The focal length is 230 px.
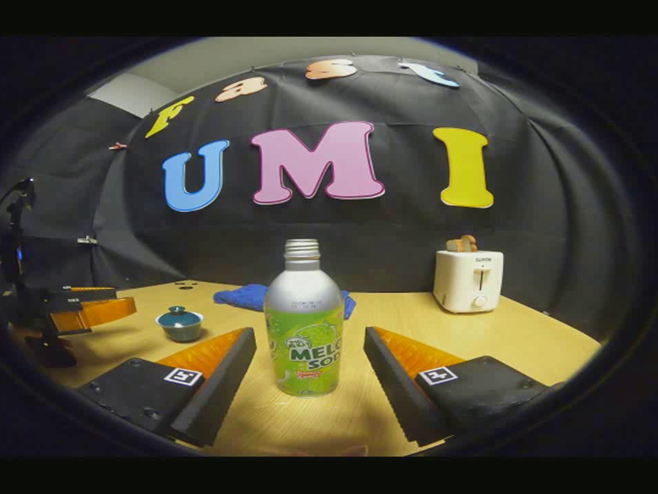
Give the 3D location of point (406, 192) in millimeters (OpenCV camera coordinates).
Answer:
(216, -169, 559)

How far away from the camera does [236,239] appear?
0.674m

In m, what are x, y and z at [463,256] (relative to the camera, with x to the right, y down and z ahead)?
(0.286, 0.021, 0.399)

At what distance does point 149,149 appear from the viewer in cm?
71.7

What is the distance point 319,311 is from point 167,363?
0.119 meters

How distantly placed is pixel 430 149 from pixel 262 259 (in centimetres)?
63.6

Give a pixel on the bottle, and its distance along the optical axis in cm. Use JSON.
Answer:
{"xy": [305, 326], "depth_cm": 16.3}

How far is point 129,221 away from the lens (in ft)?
2.633

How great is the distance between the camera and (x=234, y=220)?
666 millimetres

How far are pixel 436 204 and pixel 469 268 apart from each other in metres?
0.243

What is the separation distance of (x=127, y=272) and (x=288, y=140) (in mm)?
1188

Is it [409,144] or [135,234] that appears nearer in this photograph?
[409,144]

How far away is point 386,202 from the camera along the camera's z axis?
0.576m

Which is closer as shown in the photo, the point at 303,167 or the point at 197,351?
the point at 197,351

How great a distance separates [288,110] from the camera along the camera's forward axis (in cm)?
57.8

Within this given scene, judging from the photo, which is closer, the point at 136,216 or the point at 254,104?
the point at 254,104

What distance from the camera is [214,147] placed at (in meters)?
0.624

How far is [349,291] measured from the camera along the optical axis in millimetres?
638
